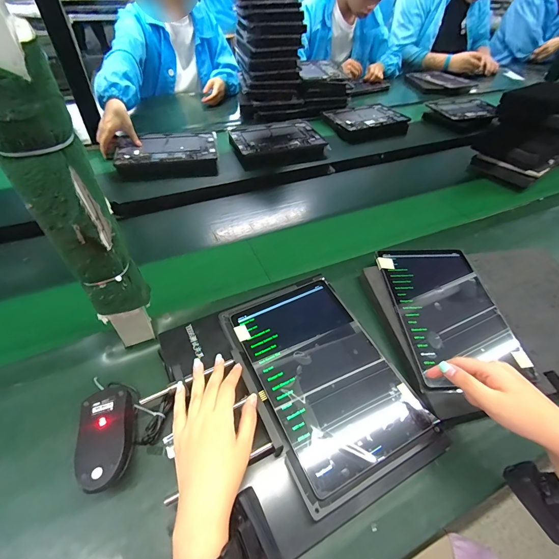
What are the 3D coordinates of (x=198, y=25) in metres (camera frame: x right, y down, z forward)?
(-0.307, -0.967, 1.188)

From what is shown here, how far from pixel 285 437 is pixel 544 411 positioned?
268 millimetres

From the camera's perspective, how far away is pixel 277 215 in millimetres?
709

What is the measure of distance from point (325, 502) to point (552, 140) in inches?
39.72

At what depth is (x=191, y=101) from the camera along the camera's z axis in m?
1.254

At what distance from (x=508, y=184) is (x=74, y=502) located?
110.3 centimetres

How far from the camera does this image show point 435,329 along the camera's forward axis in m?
0.473

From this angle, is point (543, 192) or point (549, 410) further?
point (543, 192)

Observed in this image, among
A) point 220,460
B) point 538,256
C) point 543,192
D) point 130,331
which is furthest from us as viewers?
point 543,192

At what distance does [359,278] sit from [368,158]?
499mm

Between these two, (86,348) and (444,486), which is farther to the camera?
(86,348)

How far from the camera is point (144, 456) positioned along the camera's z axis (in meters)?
0.376

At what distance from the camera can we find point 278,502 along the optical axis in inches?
13.53

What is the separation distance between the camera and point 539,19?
1747 millimetres

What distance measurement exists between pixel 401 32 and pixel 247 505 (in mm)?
2024

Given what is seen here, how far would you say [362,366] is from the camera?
0.424 metres

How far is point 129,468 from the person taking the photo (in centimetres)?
36.6

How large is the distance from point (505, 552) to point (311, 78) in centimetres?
155.5

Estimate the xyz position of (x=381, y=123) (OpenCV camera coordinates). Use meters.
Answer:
(0.336, -0.511, 1.025)

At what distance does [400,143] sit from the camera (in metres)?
1.058

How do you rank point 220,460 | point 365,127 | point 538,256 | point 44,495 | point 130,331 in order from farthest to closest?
point 365,127, point 538,256, point 130,331, point 44,495, point 220,460

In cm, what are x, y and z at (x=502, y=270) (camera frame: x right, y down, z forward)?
(41.4, -1.7, 57.9)
